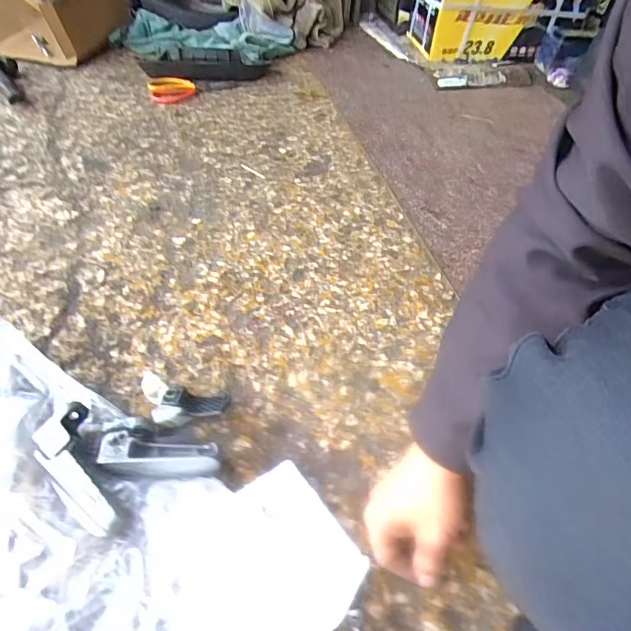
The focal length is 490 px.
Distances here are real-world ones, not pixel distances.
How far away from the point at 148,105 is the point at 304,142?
363mm

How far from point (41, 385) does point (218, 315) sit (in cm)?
22.0

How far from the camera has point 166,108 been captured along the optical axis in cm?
104.6

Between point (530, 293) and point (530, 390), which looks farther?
point (530, 293)

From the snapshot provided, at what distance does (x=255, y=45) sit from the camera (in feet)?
3.900

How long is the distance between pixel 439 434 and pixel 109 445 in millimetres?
323

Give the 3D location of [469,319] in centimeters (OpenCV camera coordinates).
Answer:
(11.8, 0.3, 37.3)

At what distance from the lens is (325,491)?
49.2 centimetres

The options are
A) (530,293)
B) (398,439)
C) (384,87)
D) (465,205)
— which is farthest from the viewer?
(384,87)

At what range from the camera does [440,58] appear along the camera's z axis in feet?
4.415

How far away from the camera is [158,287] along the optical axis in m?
0.680

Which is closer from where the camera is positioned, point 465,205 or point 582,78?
point 465,205

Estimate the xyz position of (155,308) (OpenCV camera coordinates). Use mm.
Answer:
(-216, -10, 653)

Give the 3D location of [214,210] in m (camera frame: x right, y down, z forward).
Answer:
(-0.169, -0.175, 0.810)

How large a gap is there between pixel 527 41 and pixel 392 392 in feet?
4.037

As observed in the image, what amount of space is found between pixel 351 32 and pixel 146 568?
146.3cm

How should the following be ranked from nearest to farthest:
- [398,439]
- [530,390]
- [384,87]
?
[530,390], [398,439], [384,87]

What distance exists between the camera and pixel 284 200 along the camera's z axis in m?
0.838

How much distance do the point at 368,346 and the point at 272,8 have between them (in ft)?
3.397

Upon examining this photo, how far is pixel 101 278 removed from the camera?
68.9 centimetres

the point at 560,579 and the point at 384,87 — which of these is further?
the point at 384,87

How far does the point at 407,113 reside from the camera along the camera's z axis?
1108mm

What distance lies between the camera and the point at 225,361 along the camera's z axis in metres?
0.598
